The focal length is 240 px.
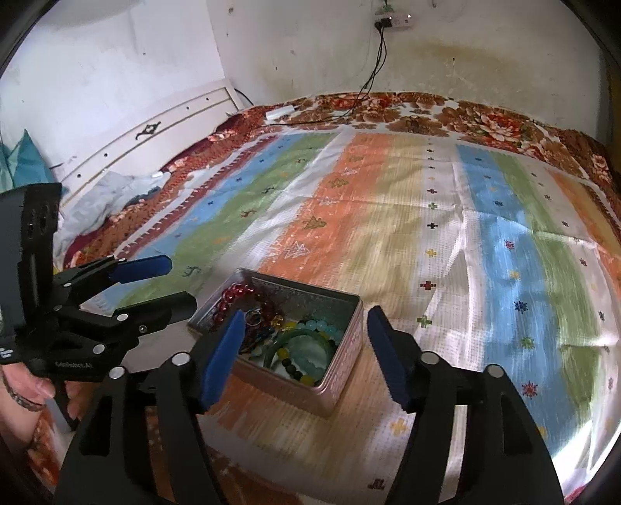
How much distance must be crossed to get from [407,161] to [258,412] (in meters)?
0.560

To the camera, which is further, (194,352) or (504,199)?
(504,199)

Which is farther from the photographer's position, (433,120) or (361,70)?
(361,70)

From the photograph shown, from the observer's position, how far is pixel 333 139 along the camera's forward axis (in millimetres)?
668

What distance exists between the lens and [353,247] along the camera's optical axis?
335 millimetres

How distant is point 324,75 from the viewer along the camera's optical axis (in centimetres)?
90.2

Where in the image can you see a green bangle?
(307, 336)

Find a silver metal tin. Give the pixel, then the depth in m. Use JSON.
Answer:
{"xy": [328, 386], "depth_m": 0.141}

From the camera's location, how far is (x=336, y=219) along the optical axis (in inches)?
15.25

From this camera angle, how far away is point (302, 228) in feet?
1.267

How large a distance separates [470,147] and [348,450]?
76.1cm

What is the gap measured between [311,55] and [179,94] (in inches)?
26.41

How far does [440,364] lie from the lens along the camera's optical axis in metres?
0.067

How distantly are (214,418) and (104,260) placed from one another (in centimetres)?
17.8

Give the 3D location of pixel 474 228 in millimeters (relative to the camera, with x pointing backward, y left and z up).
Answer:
(-308, -258, 41)

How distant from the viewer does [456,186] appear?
397 millimetres

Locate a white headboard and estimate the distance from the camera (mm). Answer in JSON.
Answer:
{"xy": [155, 132], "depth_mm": 802}

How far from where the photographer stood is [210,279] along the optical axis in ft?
1.063

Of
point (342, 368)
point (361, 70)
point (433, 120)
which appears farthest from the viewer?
point (361, 70)

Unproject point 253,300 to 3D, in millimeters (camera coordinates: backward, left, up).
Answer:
(-254, 61, -51)
